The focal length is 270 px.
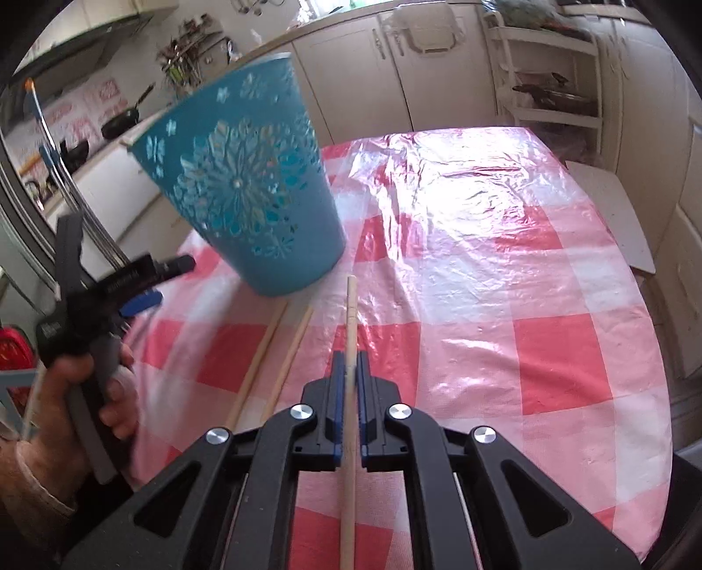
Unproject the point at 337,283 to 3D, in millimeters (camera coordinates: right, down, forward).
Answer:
(-10, -8, 200)

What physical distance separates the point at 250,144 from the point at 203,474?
0.144 meters

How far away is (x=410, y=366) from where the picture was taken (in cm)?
13.9

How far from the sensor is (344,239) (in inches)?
8.82

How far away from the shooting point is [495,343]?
130 millimetres

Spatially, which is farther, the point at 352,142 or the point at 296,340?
the point at 352,142

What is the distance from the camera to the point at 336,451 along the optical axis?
0.068 m

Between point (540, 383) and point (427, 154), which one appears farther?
point (427, 154)

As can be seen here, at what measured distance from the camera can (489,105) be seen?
2.491 ft

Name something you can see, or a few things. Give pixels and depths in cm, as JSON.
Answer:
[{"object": "teal basket", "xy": [246, 188], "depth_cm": 13.5}]

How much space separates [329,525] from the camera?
9.3cm

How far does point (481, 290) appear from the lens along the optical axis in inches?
6.09

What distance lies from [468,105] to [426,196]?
93.7 cm

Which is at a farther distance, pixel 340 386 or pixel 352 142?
pixel 352 142

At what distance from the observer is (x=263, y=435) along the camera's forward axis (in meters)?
0.066

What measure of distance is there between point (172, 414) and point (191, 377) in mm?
37

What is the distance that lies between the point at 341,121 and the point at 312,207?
108.7cm

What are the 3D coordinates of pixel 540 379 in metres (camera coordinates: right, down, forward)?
(0.096, 0.043, 0.107)
